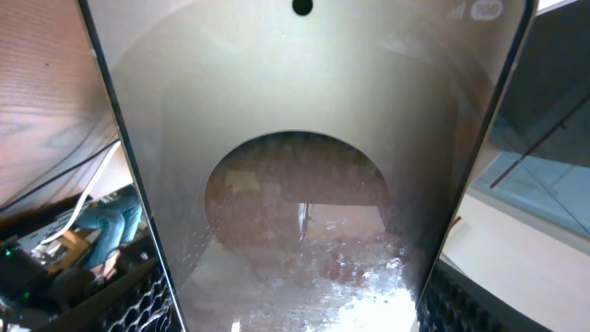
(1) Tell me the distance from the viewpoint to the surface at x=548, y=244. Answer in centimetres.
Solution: 133.3
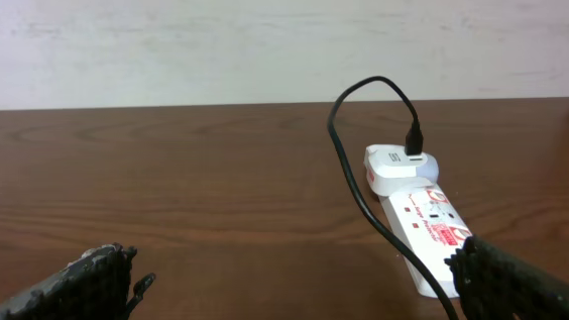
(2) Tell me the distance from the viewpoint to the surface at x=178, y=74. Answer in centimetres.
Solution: 56.3
